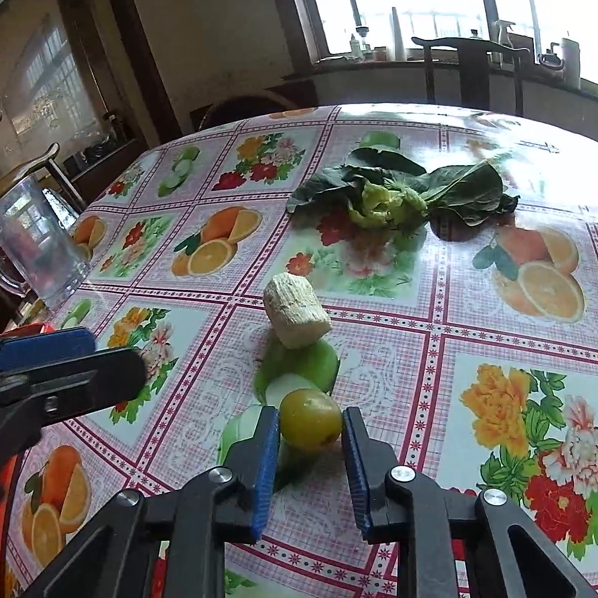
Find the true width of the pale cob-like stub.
26 mm
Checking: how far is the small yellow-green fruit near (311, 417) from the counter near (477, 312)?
106 mm
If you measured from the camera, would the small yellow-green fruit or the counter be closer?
the small yellow-green fruit
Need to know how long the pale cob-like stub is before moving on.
41 mm
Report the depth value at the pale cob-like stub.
146 mm
